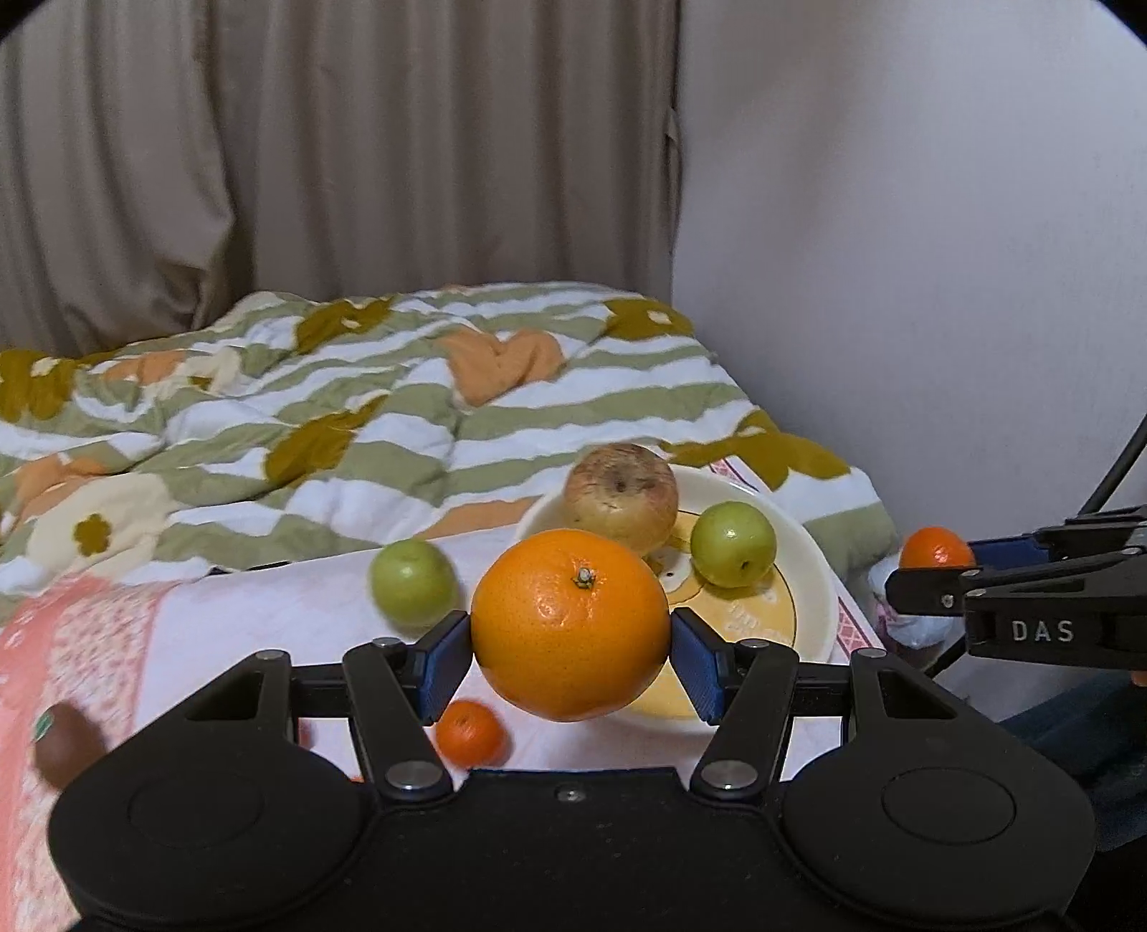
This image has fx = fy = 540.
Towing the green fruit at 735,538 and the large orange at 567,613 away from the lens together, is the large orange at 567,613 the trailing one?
yes
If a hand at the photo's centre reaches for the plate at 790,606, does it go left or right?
right
